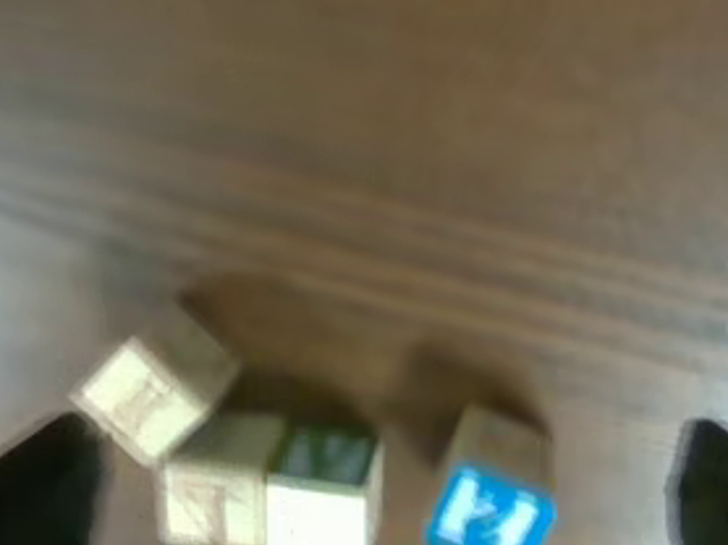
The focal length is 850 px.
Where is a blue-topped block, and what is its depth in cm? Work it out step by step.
Position in the image: (498, 514)
Endpoints: (441, 502), (543, 544)
Apparent size = √((543 − 441)² + (544 − 502)²) = 110 px
Real size ≈ 3.0 cm
Distance = focal length × real size / apparent size = 850 × 3.0 / 110 = 23.2 cm
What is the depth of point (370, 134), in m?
0.242
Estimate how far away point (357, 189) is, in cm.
24.7
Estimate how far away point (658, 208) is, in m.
0.233
